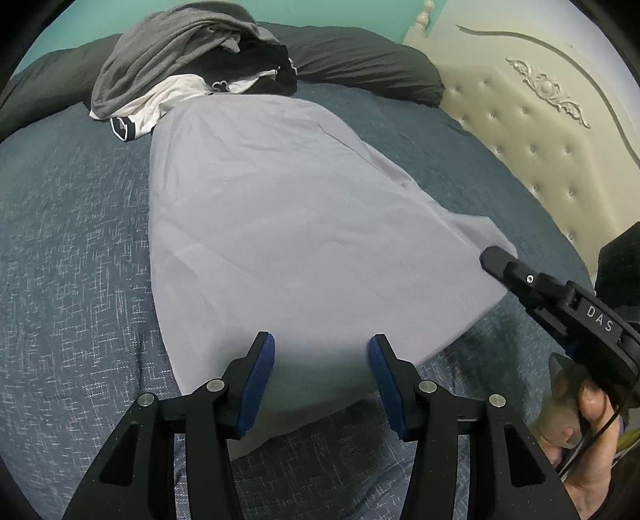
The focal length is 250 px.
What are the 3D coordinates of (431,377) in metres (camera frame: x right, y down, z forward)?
(0.103, 0.097, 0.201)

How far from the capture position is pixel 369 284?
13.8 centimetres

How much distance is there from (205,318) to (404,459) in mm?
181

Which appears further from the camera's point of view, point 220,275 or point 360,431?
point 360,431

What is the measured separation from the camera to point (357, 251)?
14.5cm

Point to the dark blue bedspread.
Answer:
(72,248)

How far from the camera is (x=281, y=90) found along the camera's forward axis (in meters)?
0.461

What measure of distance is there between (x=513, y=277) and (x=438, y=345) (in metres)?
0.066

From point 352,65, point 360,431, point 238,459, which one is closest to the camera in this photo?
point 238,459

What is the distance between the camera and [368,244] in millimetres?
148

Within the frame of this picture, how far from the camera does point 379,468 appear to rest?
0.471 ft

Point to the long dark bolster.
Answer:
[360,55]

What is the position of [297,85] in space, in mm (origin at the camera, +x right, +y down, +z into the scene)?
(-66, -533, 557)

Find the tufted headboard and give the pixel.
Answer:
(532, 132)

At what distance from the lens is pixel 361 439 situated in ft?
0.514

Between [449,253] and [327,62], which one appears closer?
[449,253]

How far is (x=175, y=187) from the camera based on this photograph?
15.8cm

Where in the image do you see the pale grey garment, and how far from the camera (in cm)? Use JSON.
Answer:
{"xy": [303, 223], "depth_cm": 14.8}

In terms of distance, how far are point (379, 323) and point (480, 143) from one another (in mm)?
928

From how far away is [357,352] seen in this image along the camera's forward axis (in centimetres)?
12.2

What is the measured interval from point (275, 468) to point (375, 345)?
0.121 meters
